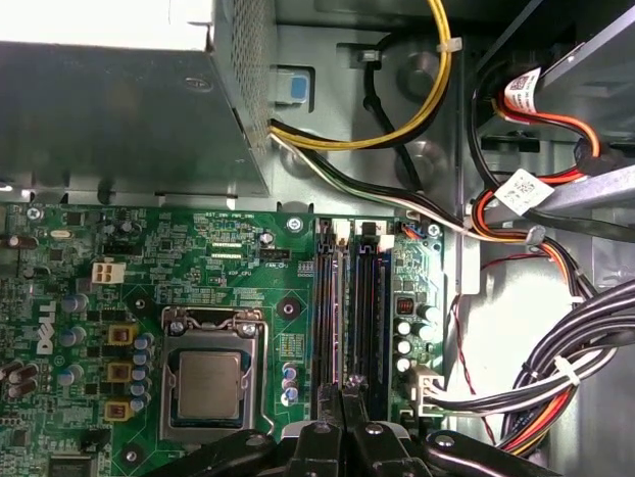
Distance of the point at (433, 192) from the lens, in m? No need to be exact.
The camera is 0.22 metres from the point at (433, 192).

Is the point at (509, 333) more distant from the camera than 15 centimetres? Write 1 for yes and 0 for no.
1

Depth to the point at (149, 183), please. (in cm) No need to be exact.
19 centimetres or so.

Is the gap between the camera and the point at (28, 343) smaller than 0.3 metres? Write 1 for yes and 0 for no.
1

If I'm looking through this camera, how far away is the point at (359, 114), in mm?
227 millimetres or so.

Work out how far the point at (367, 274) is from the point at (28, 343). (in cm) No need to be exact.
About 17 centimetres, straight-line.

